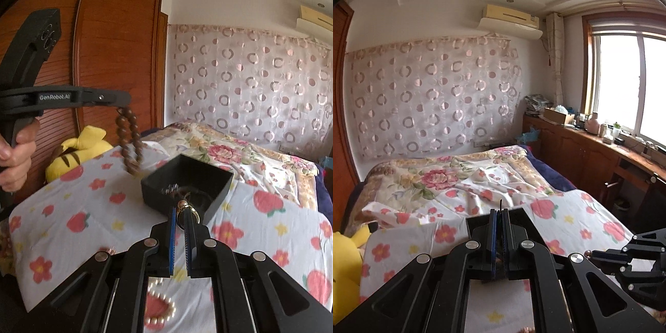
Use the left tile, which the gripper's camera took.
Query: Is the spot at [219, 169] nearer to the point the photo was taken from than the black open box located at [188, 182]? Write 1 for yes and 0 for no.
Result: 1
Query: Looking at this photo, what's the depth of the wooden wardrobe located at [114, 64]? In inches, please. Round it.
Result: Approximately 33 inches.
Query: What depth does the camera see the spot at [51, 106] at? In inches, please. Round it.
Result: Estimated at 3 inches.
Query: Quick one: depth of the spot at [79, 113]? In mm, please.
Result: It's roughly 772 millimeters from the lens.
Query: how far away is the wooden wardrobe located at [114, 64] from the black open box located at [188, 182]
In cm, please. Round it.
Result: approx 95 centimeters
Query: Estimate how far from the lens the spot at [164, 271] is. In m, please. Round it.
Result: Estimated at 0.06 meters.
